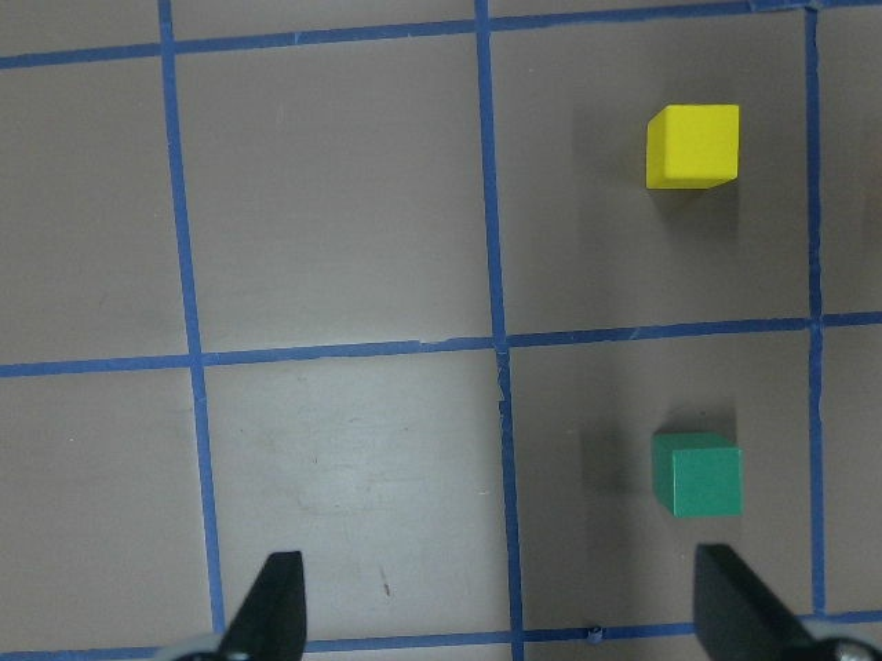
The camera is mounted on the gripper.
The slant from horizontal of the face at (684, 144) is 2 deg.
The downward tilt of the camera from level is 83 deg.
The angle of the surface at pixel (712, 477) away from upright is 85 deg.
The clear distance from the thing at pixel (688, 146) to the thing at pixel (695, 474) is 17.8 cm.
